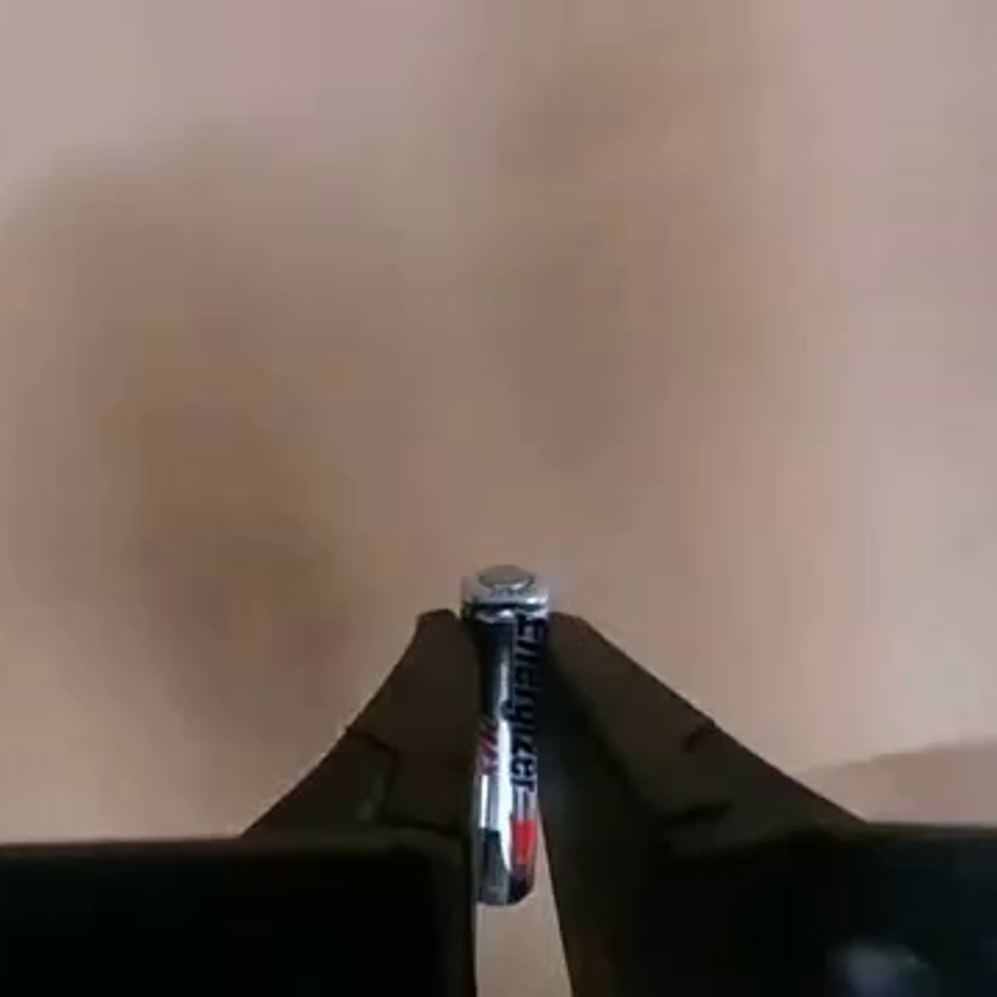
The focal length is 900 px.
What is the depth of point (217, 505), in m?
0.126
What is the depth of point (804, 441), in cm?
12.7
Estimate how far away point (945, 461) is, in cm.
12.9
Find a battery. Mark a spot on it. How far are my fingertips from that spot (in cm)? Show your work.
Where the fingertips would meet: at (511, 652), depth ≈ 10.9 cm
Battery: at (505, 599), depth ≈ 10.0 cm
Ahead = object depth - fingertip depth = 10.0 - 10.9 = -0.9 cm
Right of the fingertips ≈ -0.2 cm
Down from the fingertips ≈ -0.7 cm
Total distance = √(ahead² + right² + down²) = √((-0.9)² + (-0.2)² + (-0.7)²) = 1.2 cm
